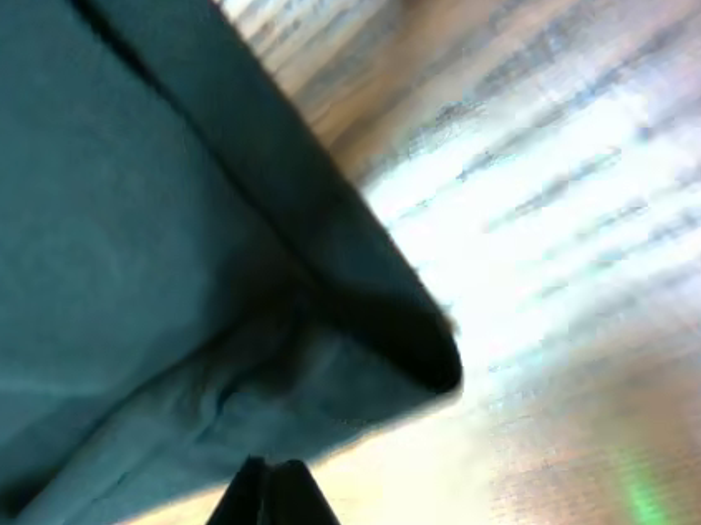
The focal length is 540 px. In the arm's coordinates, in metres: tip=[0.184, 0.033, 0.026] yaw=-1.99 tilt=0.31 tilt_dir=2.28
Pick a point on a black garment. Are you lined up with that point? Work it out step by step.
Black garment: pixel (87, 302)
Going straight down, the gripper lands at: (289, 371)
Gap right in the picture ≈ -0.046 m
Gap up in the picture ≈ 0.009 m
Picture right, in the arm's axes = (cos(yaw), sin(yaw)) = (cos(-1.99), sin(-1.99)) = (-0.407, -0.913)
Picture up, in the arm's axes = (-sin(yaw), cos(yaw)) = (0.913, -0.407)
Move = gap right × picture right + gap up × picture up = -0.046 × (-0.407, -0.913) + 0.009 × (0.913, -0.407) = (0.027, 0.038) m
Goal = tip + move = (0.184, 0.033) + (0.027, 0.038) = (0.211, 0.071) m
Distance to move = √(0.027² + 0.038²) = 0.047 m
Lined up (within 0.02 m)? 0.047 ≥ 0.02, so no
